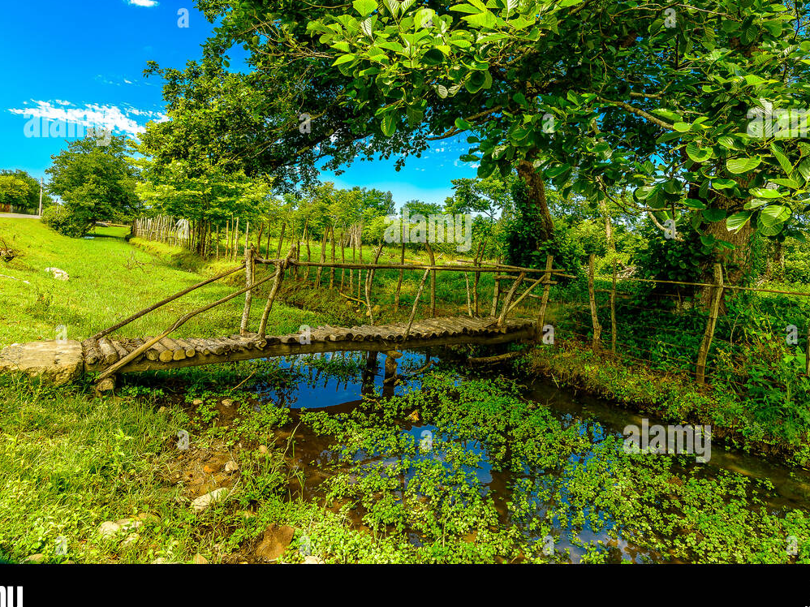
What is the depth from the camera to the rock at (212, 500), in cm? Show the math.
Opposite edges: (192, 510), (228, 488)
Physical size parallel to the image plane ≈ 36.3 cm
Size in the image = sqrt((228 - 192)^2 + (510 - 488)^2) = 42 px
Focal length ≈ 370 px
Distance = focal length * physical size / size in the image = 370 * 36.3 / 42 = 319.8 cm
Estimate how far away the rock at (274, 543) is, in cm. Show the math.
Opposite edges: (282, 525), (266, 561)
Physical size parallel to the image plane ≈ 30.6 cm
Size in the image = sqrt((282 - 266)^2 + (561 - 525)^2) = 39 px
Distance = focal length * physical size / size in the image = 370 * 30.6 / 39 = 290.3 cm
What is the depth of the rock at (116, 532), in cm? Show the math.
Opposite edges: (97, 531), (137, 531)
Physical size parallel to the image plane ≈ 29.0 cm
Size in the image = 137 - 97 = 40 px
Distance = focal length * physical size / size in the image = 370 * 29.0 / 40 = 268.2 cm
